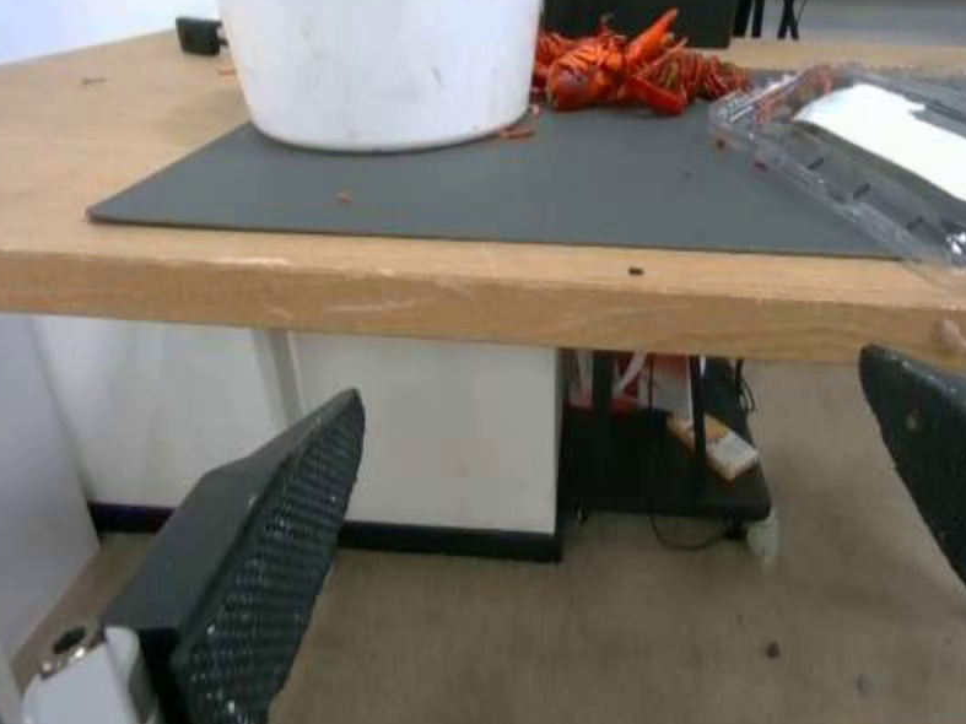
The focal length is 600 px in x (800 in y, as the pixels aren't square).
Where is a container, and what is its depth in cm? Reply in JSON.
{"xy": [381, 37], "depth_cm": 31.7}
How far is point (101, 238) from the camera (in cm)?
25.8
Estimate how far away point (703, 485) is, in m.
1.234
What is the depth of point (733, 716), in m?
0.961
